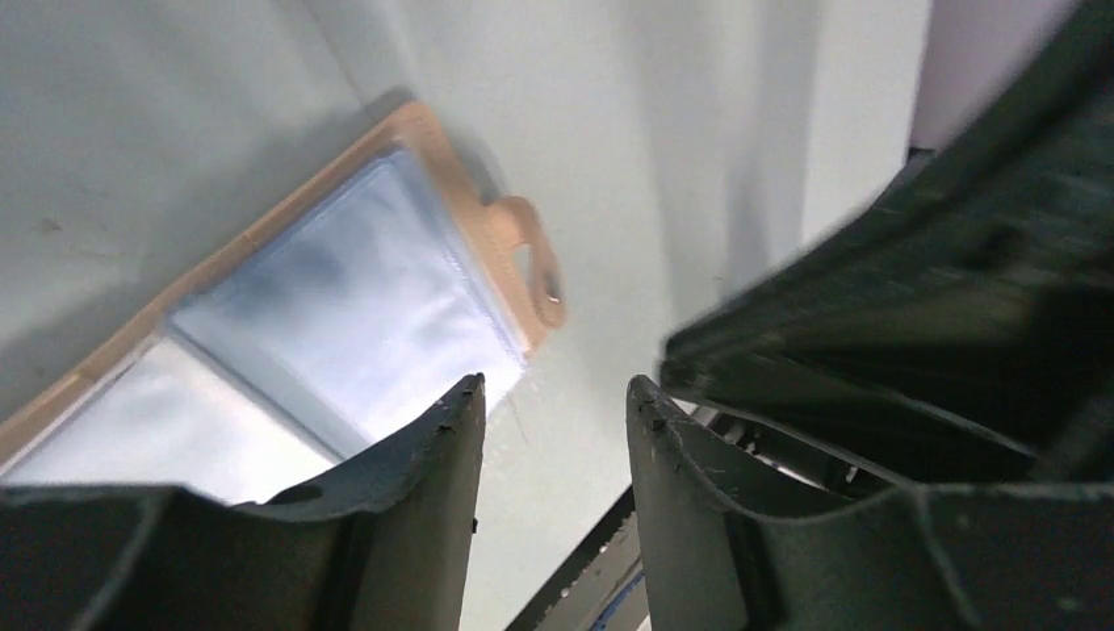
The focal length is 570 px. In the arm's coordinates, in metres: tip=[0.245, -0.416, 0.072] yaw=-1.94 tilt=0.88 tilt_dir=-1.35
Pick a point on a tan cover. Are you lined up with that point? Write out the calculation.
Tan cover: at (501, 226)
Going straight down, the gripper lands at: (435, 326)
Offset right in the picture ~ 0.027 m
Offset up in the picture ~ 0.028 m
Picture right, in the arm's axes = (cos(yaw), sin(yaw)) = (cos(-1.94), sin(-1.94)) = (-0.361, -0.933)
Picture up, in the arm's axes = (-sin(yaw), cos(yaw)) = (0.933, -0.361)
Move = offset right * picture right + offset up * picture up = 0.027 * (-0.361, -0.933) + 0.028 * (0.933, -0.361) = (0.016, -0.035) m
Goal = tip + move = (0.245, -0.416) + (0.016, -0.035) = (0.261, -0.451) m
Distance to move = sqrt(0.016**2 + (-0.035)**2) = 0.038 m
Lined up (within 0.02 m)? 0.038 >= 0.02, so no
